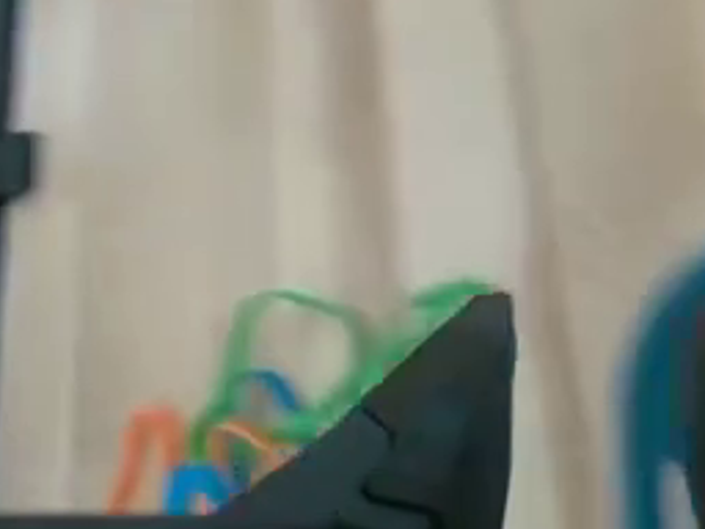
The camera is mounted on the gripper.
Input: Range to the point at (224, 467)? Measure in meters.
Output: 0.273 meters.
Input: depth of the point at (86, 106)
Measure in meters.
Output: 0.365 meters.
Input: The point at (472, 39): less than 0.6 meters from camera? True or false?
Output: True.
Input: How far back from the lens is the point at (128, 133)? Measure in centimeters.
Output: 34.5 centimeters.
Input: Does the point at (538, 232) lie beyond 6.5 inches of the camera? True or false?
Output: True.
